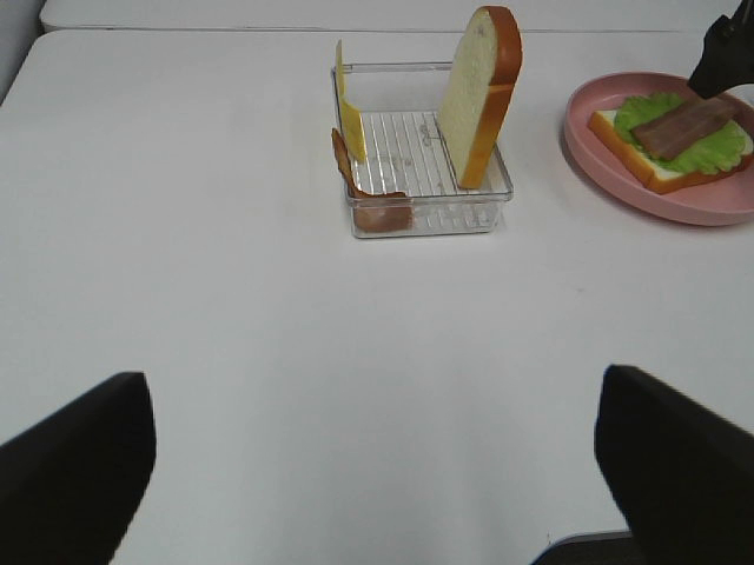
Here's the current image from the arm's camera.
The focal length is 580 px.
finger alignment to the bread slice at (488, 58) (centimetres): 9.4 to the right, 5.6 up
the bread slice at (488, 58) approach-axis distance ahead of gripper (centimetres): 38.0
